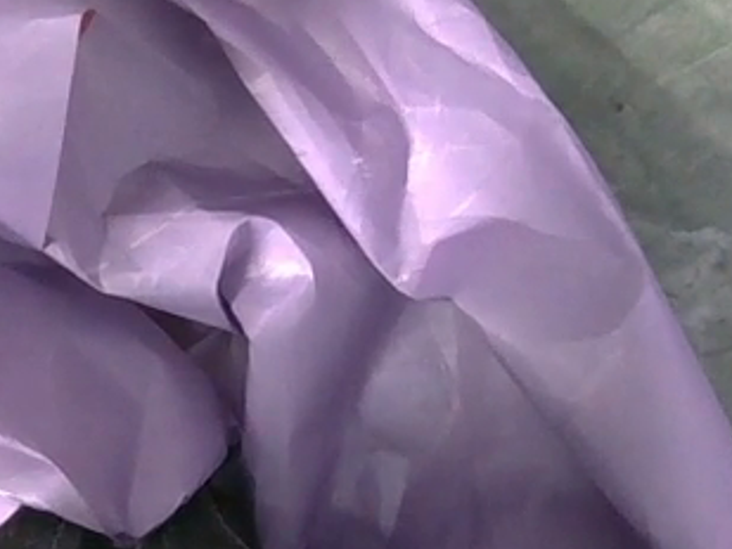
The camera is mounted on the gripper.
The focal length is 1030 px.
The camera sees the point at [617, 325] at a depth of 0.096 m.
Relative to the camera, the point at [212, 344] sits at a depth of 0.111 m.
In this image, the depth of the point at [268, 114] is roughly 0.103 m.
The range from the camera to the point at [458, 441] is 0.108 m.
Looking through the camera, the point at [607, 339] is about 0.096 m away.
The camera depth at the point at [69, 235] is 0.096 m.
